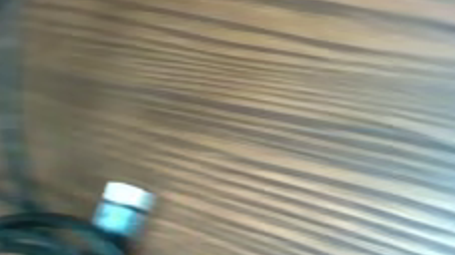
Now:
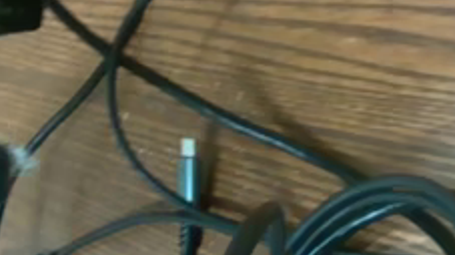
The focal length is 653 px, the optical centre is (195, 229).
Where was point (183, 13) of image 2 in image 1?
out of view
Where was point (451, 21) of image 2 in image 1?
out of view
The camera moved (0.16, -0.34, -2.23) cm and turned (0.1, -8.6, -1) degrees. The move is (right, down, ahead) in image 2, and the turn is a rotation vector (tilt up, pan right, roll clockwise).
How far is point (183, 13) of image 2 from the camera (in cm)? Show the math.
Match in image 1: out of view, so can't triangulate
Estimated depth ≈ 27.0 cm
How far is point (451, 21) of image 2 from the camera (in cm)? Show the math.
Match in image 1: out of view, so can't triangulate
Estimated depth ≈ 19.3 cm
